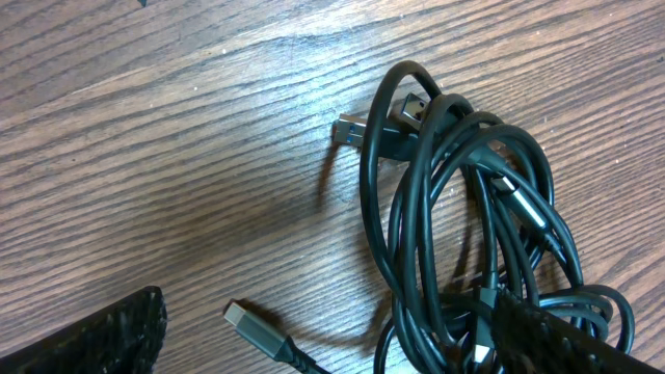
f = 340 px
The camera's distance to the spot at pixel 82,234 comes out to 5.3 inches.
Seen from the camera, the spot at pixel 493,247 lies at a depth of 5.5 inches.
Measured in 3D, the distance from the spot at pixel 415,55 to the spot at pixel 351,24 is 1.2 inches.
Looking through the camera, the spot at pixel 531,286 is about 5.2 inches away.
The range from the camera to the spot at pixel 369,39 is 5.9 inches.
